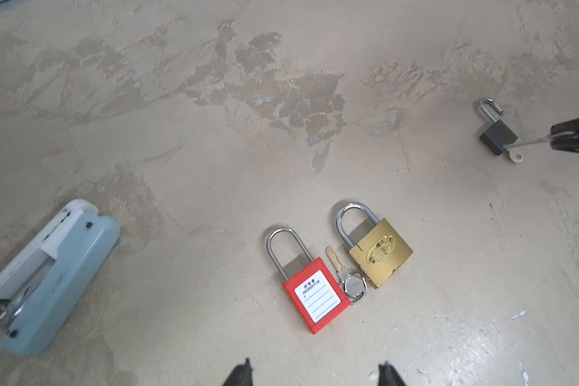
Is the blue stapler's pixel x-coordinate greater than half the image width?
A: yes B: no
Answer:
B
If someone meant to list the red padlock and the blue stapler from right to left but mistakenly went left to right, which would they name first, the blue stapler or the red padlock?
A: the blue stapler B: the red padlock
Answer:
A
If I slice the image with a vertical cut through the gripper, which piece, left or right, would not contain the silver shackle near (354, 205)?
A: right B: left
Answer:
B
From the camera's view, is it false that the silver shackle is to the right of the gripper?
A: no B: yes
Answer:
A
